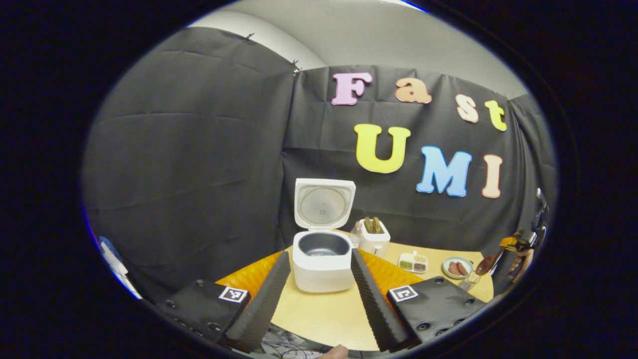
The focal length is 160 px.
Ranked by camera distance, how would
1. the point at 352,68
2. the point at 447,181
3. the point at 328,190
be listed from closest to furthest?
the point at 328,190
the point at 447,181
the point at 352,68

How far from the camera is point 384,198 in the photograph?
0.975 m

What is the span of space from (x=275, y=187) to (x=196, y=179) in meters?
0.621

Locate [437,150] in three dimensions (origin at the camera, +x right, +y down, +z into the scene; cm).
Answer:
(71.7, -21.4, 76.4)

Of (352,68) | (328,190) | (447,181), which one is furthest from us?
(352,68)

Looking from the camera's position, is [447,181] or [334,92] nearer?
[447,181]

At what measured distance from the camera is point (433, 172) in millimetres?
794

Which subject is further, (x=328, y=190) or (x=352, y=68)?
(x=352, y=68)

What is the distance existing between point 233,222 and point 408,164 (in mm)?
1153

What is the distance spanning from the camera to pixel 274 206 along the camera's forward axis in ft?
3.846

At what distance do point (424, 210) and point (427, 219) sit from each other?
75 mm

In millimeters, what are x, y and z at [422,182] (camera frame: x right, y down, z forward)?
(638, 8, 842)

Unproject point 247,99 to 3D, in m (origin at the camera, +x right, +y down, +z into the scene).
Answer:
(-0.464, -0.591, 0.812)

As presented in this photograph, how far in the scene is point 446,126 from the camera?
710 mm

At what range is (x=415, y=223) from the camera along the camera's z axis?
893mm

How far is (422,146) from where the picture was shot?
81.8cm

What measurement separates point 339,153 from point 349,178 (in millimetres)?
204

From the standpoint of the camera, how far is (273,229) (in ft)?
3.858

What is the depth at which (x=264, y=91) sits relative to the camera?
3.007ft

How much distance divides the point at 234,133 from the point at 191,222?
0.610m

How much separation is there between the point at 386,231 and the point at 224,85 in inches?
50.53

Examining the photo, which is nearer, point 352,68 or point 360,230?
point 360,230

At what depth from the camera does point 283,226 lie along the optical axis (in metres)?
1.276
